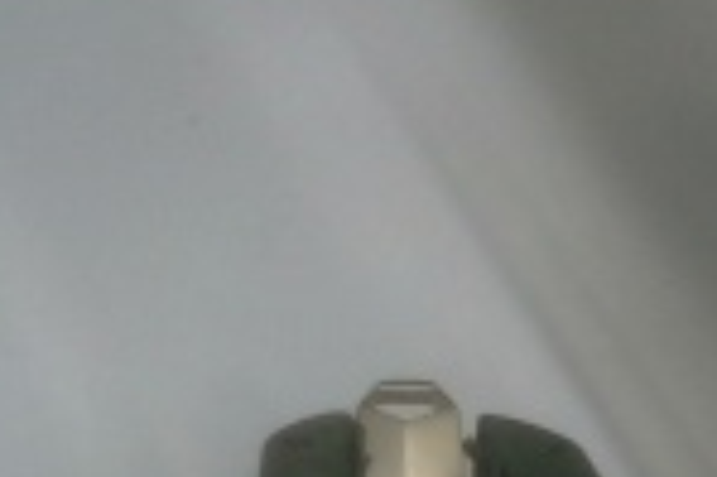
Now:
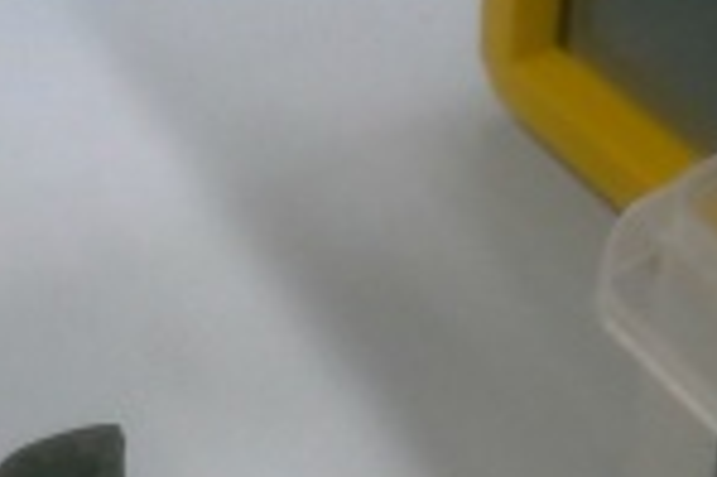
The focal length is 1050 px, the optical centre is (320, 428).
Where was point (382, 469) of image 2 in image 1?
[459, 30]
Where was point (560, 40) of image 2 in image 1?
out of view
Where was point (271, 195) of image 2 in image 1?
out of view
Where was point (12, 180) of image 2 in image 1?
out of view
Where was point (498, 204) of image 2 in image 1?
out of view
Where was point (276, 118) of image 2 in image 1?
out of view
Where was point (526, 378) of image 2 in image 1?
out of view
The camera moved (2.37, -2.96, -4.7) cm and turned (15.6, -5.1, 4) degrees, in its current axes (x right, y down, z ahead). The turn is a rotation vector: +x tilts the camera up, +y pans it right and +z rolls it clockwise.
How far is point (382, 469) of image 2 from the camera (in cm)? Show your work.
In image 1: (459, 30)
Lens distortion: small
Without the rotation = (459, 30) rotated by (-15.6, 5.1, -4) degrees = (527, 319)
Shift in y = 319 − 469 = -150 px
Pixels from centre = 319 − 428 = -109 px
Depth = (focal length × move down − pixels from centre × move ahead) ÷ shift = (1050 × (-2.96) − (-109) × (-4.7)) ÷ (-150) = (-3108 − 512.3) ÷ (-150) = -3620.3 ÷ (-150) = 24.1 cm
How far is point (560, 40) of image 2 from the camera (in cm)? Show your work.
In image 1: out of view, so can't triangulate
Depth by eye ≈ 28.2 cm
